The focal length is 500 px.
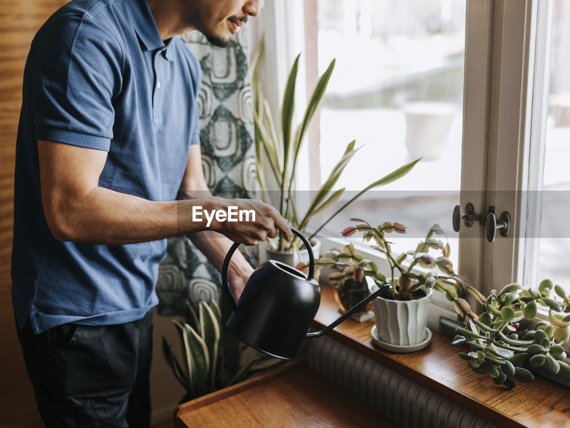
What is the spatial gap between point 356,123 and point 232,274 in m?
0.78

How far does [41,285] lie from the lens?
115 cm

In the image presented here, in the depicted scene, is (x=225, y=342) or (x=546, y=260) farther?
(x=225, y=342)

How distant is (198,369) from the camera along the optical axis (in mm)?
1668

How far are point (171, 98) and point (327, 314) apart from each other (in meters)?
0.81

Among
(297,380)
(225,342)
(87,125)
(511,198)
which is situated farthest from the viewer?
(225,342)

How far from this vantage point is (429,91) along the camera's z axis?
4.87 feet

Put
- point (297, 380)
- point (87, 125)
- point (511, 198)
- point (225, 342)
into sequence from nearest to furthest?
1. point (87, 125)
2. point (511, 198)
3. point (297, 380)
4. point (225, 342)

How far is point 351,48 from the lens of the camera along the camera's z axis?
1.77 metres

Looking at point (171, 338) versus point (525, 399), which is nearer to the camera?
point (525, 399)

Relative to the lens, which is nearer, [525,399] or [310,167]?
[525,399]

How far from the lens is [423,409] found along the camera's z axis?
132 centimetres

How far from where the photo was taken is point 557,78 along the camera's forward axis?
1.11 m

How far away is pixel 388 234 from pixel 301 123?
1.47 ft

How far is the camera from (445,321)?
1402 millimetres

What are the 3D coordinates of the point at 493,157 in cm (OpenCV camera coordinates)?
(51, -14, 123)

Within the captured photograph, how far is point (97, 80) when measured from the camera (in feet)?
3.24

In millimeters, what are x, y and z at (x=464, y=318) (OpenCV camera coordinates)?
(428, 249, 1193)

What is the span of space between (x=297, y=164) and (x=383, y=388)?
0.92 metres

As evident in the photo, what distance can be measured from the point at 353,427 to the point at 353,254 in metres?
0.46

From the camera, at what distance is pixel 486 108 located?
1.22 m

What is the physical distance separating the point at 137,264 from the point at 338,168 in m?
0.64

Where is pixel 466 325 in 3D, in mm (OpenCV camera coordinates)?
(408, 251, 1124)
